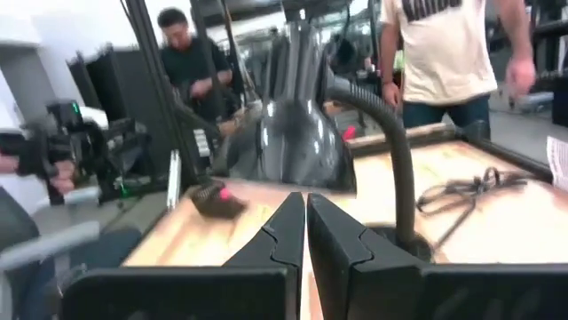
(1) From this vantage point, how far off is the spot at 87,144?
Solution: Estimated at 0.795 metres.
(2) How far does the spot at 479,205 lie from the point of view of this shot?
Solution: The camera is 0.448 metres from the spot at 479,205.
(3) The spot at 479,205 from the spot at 469,237, distance?
Solution: About 0.092 metres, straight-line.
(4) How far away does the spot at 532,147 sit from the point where this was shot?
Solution: Looks like 2.577 metres.
(5) is the spot at 409,95 more distant from the lens than the spot at 312,86
Solution: Yes
(6) Tell me the distance from the viewpoint to the spot at 469,237.
Solution: Depth: 0.384 metres.
(7) Any idea how far the spot at 532,147 is from the spot at 409,95?
Solution: That's roughly 2.262 metres.
